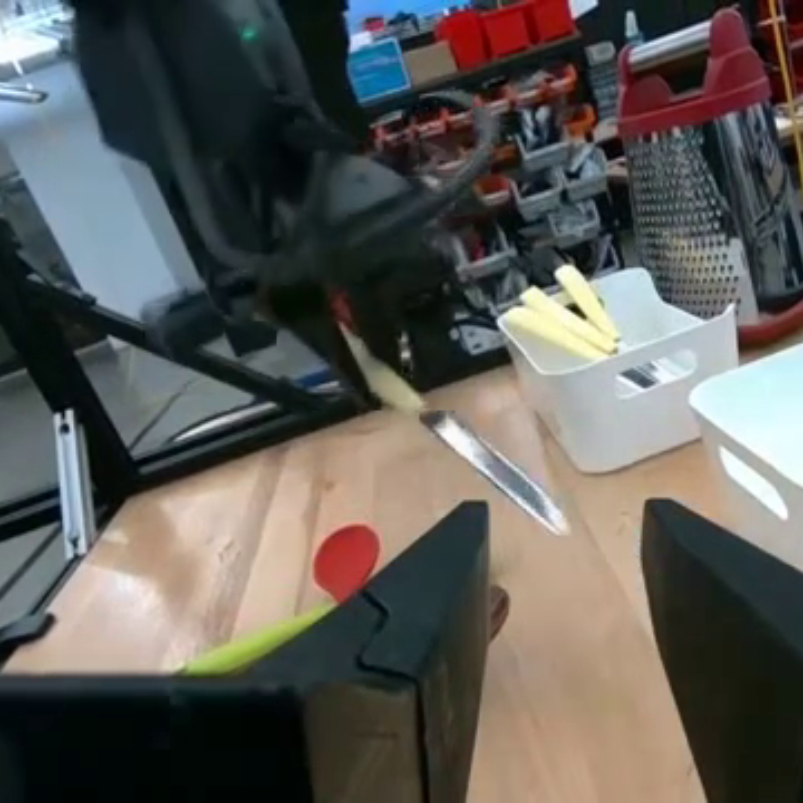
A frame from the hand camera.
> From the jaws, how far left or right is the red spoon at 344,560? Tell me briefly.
Roughly 103mm to the left for the red spoon at 344,560.
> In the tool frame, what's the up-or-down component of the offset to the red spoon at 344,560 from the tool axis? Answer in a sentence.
The red spoon at 344,560 is 188mm down.
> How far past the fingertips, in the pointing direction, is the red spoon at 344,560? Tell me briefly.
289mm from the fingertips.
